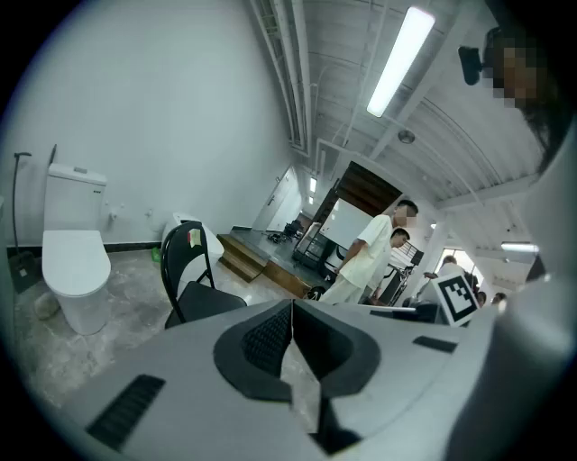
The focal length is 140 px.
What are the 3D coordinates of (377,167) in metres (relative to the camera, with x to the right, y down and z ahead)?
(1.536, -1.166, 2.059)

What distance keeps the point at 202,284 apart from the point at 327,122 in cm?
296.8

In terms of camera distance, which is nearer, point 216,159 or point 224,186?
point 216,159

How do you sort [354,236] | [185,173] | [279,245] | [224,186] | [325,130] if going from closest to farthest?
[185,173]
[224,186]
[325,130]
[354,236]
[279,245]

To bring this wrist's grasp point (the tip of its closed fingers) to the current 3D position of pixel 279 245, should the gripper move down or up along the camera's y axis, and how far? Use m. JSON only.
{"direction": "down", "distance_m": 0.348}

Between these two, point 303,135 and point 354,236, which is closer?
point 303,135

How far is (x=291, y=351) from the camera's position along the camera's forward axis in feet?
3.474

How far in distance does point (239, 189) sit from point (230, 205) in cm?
32.4

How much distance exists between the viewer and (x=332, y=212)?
288.5 centimetres

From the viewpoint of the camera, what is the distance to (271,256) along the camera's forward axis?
2.608 metres

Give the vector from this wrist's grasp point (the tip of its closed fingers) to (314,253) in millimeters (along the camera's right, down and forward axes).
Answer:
(559, 480, 3199)

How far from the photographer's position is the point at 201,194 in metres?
1.526

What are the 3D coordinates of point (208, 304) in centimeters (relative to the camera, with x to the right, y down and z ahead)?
(-45.6, 40.3, 63.1)

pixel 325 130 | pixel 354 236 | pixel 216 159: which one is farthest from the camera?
pixel 354 236

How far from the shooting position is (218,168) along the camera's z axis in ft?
5.105

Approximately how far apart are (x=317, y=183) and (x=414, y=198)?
312.7cm

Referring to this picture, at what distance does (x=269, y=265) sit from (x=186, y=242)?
194.1 cm

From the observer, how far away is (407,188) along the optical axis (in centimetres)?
208.9

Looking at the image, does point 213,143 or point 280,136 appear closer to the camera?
point 213,143

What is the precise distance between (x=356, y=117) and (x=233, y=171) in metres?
2.088

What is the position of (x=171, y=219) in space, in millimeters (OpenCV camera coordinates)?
(-1164, -125, 1072)

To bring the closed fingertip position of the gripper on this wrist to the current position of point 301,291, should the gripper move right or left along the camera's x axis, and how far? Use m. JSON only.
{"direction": "right", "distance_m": 0.170}

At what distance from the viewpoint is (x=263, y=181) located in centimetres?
284.5

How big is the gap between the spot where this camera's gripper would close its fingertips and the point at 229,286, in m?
1.698

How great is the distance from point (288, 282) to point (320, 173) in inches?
123.14

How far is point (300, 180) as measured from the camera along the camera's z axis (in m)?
4.993

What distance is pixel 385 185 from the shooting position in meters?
2.533
